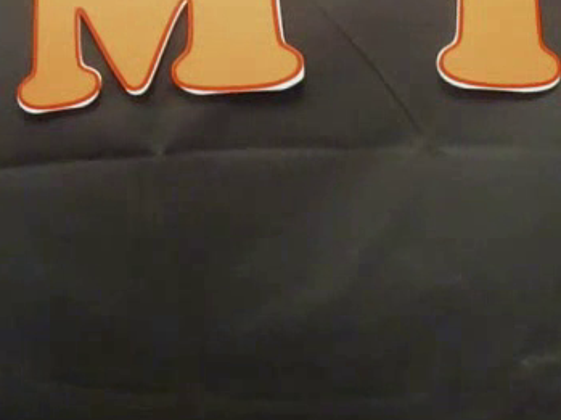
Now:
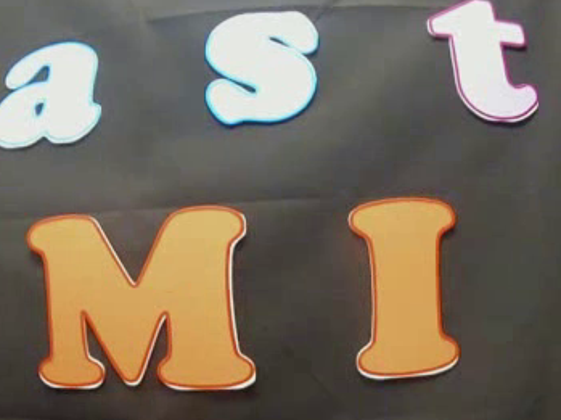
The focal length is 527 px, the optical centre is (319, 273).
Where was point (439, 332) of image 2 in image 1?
[538, 43]
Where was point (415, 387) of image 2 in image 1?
[508, 107]
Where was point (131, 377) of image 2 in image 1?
[136, 83]
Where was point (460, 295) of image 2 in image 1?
out of view
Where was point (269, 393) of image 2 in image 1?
[321, 97]
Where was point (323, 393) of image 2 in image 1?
[393, 102]
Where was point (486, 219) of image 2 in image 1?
out of view
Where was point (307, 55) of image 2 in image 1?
out of view
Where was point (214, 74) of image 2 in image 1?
out of view
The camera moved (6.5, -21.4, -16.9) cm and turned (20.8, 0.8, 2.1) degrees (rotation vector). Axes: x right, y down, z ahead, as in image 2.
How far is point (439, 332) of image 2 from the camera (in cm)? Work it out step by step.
Match in image 1: (538, 43)
Lens distortion: too large to triangulate
Estimated depth ≈ 78.7 cm
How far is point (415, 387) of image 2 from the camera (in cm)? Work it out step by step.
Match in image 1: (508, 107)
Lens distortion: too large to triangulate
Estimated depth ≈ 77.9 cm
